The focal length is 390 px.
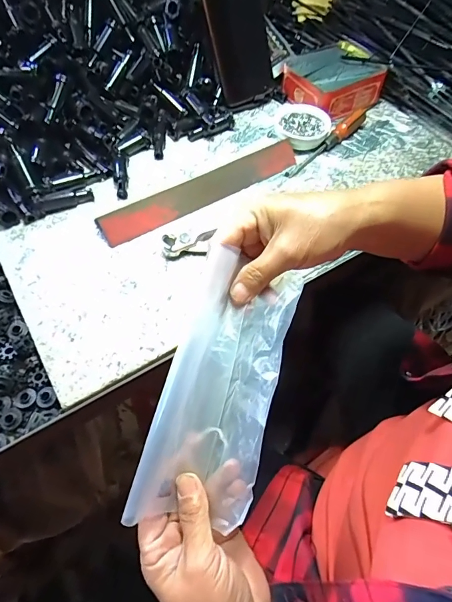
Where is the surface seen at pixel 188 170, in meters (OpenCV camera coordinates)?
(-0.048, -0.167, 0.506)

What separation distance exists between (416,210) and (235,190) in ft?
0.810

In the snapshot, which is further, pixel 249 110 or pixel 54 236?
pixel 249 110

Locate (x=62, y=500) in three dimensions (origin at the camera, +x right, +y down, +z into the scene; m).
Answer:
(-0.329, 0.401, 0.801)

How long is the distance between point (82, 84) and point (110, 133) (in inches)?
2.89

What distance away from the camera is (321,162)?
51.8 centimetres

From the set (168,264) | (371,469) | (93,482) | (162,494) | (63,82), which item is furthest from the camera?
(93,482)

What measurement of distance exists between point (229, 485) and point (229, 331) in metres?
0.109

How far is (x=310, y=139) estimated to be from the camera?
514 millimetres

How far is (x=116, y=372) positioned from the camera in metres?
0.364

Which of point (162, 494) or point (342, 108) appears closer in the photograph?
point (162, 494)

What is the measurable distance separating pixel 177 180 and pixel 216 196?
0.057 meters

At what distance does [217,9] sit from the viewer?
20.15 inches

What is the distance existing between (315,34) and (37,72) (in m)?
0.427

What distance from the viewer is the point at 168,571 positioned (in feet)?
0.866

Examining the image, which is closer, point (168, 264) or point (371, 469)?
point (371, 469)

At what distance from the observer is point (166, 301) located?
0.405 m

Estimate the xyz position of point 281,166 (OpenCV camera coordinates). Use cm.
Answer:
(7.3, -17.5, 51.1)

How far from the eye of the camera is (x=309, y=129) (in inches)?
21.10

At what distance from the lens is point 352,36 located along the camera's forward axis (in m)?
0.617

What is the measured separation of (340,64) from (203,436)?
0.550 metres

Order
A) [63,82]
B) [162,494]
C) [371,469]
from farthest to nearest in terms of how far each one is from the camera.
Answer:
[63,82] → [371,469] → [162,494]

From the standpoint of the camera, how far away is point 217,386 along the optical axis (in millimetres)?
305
